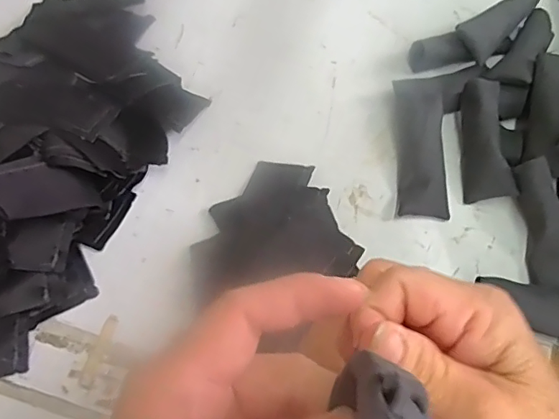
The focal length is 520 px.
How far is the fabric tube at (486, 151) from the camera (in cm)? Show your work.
Edges: (471, 79), (491, 199)
Real size: about 10.2 cm
Size in the image = sqrt((491 - 471)^2 + (199 - 79)^2) = 122 px
Distance = focal length * real size / size in the image = 520 * 10.2 / 122 = 43.5 cm
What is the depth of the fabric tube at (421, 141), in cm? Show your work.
Edges: (419, 79), (422, 217)
Real size: about 11.7 cm
Size in the image = sqrt((422 - 419)^2 + (217 - 79)^2) = 138 px
Distance = focal length * real size / size in the image = 520 * 11.7 / 138 = 44.1 cm
